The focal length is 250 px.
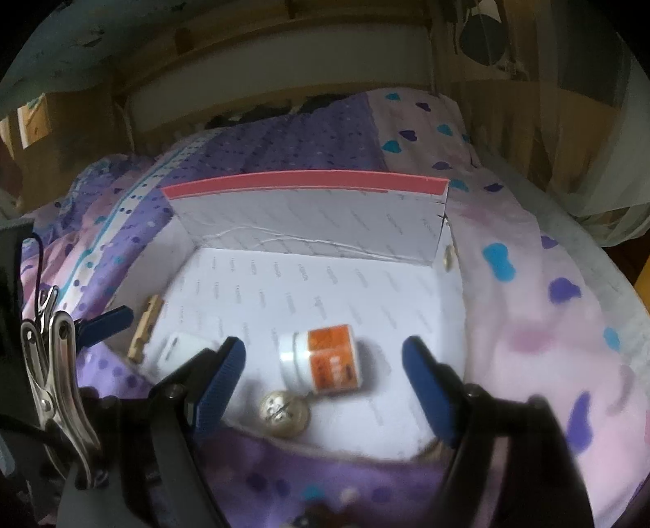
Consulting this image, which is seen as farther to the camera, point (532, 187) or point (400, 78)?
point (400, 78)

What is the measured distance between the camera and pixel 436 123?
1.673 ft

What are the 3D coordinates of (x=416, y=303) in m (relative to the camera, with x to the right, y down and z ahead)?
(0.072, 0.031, 0.191)

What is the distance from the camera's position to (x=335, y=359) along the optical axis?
12.4cm

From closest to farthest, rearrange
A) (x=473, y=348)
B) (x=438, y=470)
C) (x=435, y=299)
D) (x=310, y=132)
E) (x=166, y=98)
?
1. (x=438, y=470)
2. (x=473, y=348)
3. (x=435, y=299)
4. (x=310, y=132)
5. (x=166, y=98)

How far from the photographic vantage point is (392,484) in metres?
0.097

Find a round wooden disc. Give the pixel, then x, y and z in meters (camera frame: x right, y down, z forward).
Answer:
[285, 412], at (-0.024, 0.089, 0.133)

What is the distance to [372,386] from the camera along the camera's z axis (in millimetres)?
148

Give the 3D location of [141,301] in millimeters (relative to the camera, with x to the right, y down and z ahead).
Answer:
(-194, 37, 215)

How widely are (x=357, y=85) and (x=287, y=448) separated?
4.341 ft

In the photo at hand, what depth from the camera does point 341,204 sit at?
0.194m

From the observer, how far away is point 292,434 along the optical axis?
5.08 inches

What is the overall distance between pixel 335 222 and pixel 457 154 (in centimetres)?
42.9

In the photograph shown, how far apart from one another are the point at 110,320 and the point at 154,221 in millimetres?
237

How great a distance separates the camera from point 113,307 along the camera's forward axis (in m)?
0.180

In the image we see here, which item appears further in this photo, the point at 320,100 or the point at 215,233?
the point at 320,100

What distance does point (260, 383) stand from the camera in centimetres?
15.9

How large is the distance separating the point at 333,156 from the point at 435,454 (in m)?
0.443

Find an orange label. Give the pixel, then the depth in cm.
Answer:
(325, 359), 12.4 cm

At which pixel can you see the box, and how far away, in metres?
(304,219), 0.217 metres
